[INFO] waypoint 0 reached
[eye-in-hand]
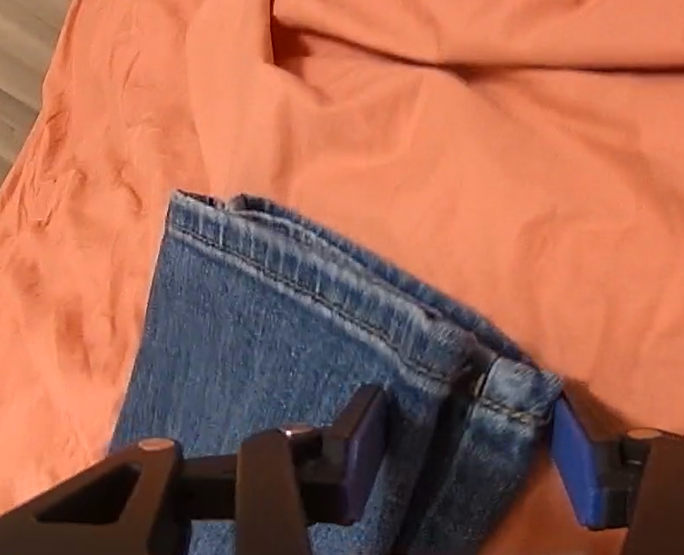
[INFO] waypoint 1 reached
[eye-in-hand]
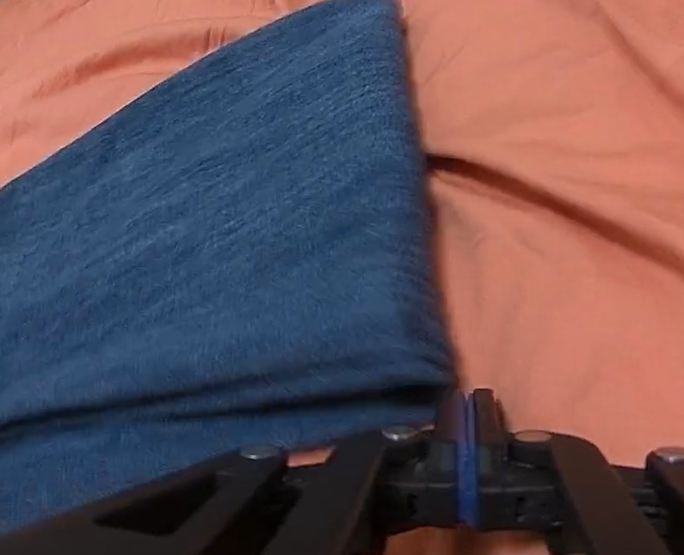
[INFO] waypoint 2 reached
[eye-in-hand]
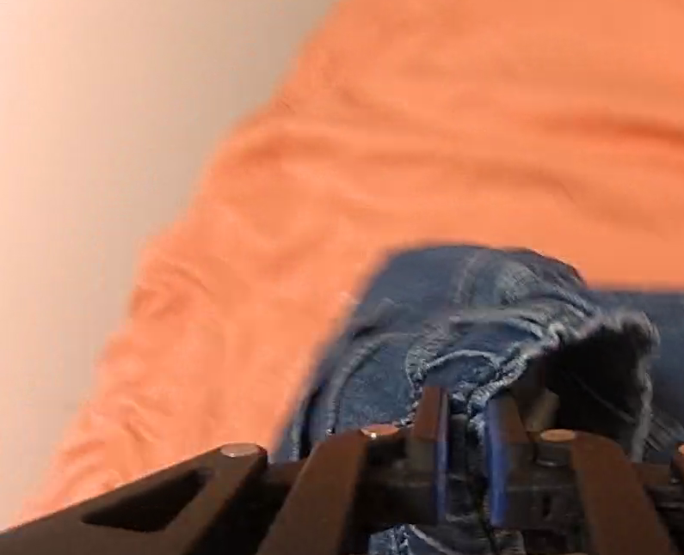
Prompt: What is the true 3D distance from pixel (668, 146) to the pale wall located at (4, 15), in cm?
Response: 128.3 centimetres

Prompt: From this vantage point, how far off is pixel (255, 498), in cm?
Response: 8.4 centimetres

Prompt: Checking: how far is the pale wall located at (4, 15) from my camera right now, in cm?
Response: 112.3 centimetres

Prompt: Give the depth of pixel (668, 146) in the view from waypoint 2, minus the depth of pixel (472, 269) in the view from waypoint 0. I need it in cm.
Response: 18.1 centimetres

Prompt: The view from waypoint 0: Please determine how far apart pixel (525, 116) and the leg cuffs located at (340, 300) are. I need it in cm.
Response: 8.2 centimetres

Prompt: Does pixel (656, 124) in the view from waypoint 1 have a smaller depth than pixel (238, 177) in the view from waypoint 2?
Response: yep

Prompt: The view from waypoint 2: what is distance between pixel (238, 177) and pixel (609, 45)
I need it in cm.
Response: 41.7 centimetres

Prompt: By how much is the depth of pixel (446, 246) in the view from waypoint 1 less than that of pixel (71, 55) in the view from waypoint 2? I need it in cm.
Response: 104.1 centimetres

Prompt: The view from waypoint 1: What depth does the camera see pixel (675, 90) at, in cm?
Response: 17.7 centimetres

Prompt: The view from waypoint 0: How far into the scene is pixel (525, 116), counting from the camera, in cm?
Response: 18.8 centimetres

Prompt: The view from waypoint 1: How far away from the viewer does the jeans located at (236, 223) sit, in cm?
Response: 23.9 centimetres

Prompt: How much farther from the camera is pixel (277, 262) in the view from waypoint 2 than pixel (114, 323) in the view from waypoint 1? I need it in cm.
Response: 33.1 centimetres

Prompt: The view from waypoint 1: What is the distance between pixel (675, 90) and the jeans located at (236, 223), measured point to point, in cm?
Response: 16.1 centimetres

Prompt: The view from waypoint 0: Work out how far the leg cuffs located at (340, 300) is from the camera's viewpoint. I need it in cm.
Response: 16.5 centimetres

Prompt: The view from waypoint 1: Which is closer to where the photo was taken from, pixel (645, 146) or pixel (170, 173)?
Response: pixel (645, 146)

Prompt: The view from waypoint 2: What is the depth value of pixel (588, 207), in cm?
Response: 36.6 centimetres

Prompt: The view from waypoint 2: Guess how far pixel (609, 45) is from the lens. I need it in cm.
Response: 44.6 centimetres

